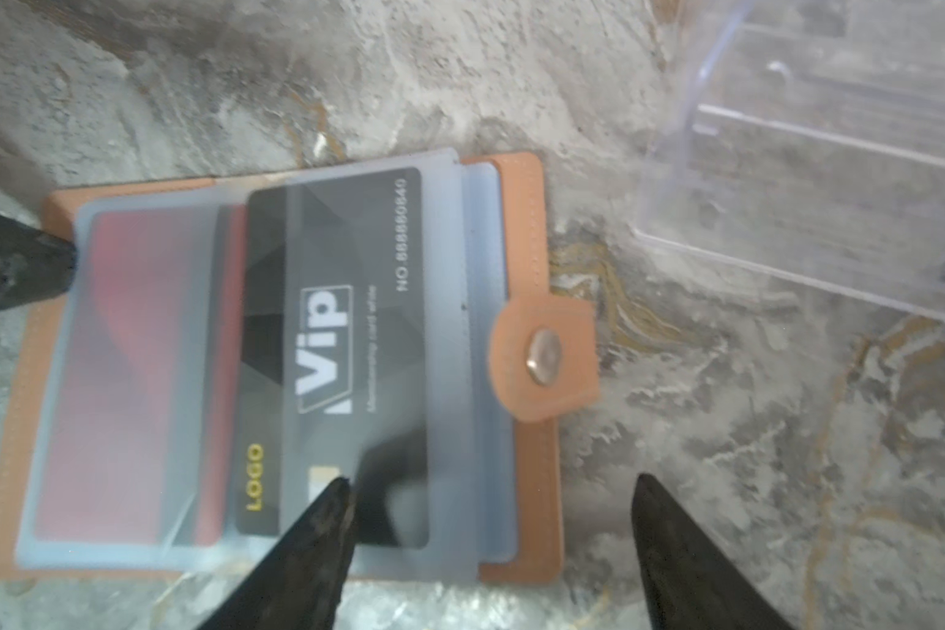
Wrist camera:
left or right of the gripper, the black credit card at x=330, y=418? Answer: left
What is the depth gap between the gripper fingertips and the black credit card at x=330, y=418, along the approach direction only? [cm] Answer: about 1.5 cm
